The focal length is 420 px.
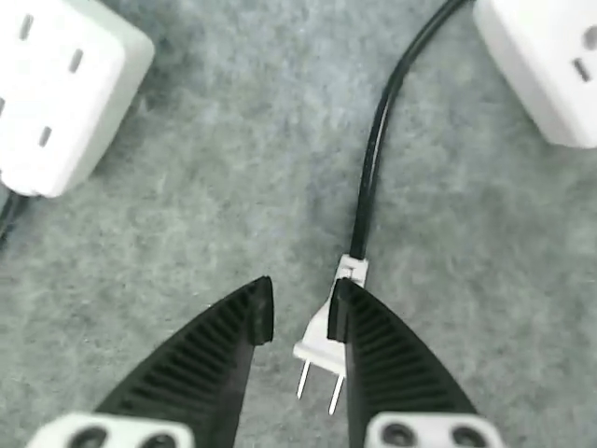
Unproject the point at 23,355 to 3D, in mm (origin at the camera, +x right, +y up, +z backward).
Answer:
(-100, -46, -148)

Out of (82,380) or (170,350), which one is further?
(82,380)

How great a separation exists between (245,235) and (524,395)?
130 mm

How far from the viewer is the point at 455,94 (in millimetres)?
129

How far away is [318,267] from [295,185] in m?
0.03

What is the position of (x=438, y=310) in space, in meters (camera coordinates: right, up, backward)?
(0.048, -0.031, -0.154)

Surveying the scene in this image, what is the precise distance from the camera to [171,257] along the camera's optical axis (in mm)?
141

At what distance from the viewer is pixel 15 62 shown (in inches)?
3.91

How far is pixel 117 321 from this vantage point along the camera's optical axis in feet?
0.48

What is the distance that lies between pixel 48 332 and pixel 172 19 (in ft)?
0.37

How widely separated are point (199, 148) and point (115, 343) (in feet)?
0.25

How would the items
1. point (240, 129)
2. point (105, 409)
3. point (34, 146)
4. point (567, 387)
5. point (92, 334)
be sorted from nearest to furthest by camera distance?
point (105, 409) → point (34, 146) → point (240, 129) → point (92, 334) → point (567, 387)

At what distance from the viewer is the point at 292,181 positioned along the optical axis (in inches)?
5.28

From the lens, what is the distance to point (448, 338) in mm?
158

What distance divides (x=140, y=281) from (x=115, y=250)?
0.01 meters

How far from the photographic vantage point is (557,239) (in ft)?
0.48

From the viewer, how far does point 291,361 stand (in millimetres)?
157

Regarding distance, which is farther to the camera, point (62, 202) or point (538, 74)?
point (62, 202)

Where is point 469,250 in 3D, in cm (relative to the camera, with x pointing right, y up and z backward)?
(5.7, -0.9, -14.7)

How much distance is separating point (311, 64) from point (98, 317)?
0.11 metres

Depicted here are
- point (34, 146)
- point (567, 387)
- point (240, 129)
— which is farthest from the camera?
point (567, 387)

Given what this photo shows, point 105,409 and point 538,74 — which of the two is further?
point 538,74

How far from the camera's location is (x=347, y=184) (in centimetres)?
13.6
